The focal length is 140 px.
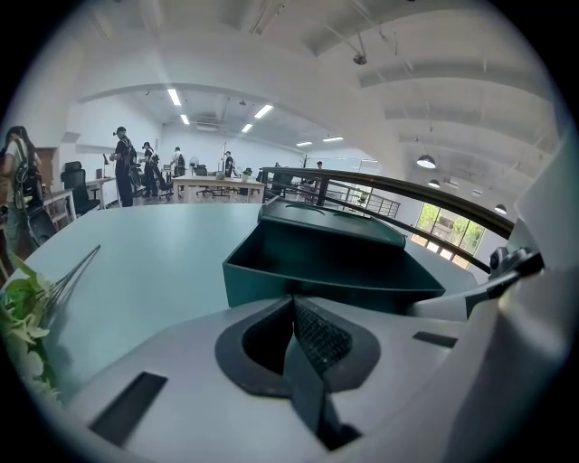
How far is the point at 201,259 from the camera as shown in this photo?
17.8cm

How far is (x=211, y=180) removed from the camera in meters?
1.468

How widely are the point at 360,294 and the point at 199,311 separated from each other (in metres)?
0.153

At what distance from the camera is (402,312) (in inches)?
4.53

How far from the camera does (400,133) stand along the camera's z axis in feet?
11.022

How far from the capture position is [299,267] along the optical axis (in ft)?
0.663

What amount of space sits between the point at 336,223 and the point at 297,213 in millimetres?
69

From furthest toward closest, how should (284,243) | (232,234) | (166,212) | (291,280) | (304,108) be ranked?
1. (304,108)
2. (166,212)
3. (232,234)
4. (284,243)
5. (291,280)

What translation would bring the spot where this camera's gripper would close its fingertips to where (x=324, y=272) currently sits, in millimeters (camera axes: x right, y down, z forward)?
(43, 11, 87)

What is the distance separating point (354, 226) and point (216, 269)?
226 mm

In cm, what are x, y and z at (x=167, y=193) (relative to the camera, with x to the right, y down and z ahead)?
(-380.4, -112.4, 332.5)

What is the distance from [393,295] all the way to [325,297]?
0.071 meters

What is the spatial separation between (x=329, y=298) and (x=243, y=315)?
0.235 feet

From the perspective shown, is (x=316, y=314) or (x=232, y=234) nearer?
(x=316, y=314)

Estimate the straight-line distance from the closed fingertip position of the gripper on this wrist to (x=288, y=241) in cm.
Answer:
10.4

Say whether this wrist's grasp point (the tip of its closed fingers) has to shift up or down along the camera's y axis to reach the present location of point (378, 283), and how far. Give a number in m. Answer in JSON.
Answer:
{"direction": "down", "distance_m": 0.032}

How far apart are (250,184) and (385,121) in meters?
4.654

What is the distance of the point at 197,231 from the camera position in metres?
0.252

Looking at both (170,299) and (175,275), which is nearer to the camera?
(170,299)

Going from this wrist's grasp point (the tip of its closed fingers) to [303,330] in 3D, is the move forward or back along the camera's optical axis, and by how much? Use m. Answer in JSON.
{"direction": "back", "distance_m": 0.022}

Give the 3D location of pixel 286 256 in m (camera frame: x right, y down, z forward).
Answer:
(-0.006, 0.042, 0.215)

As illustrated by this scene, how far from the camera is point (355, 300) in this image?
109 millimetres

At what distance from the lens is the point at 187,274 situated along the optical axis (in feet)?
0.478

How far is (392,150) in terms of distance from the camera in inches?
146.68

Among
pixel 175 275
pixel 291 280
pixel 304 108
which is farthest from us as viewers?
pixel 304 108

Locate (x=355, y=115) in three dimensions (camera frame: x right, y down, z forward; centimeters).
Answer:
(155.4, -275.8, 251.0)

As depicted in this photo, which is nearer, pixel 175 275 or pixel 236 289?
pixel 236 289
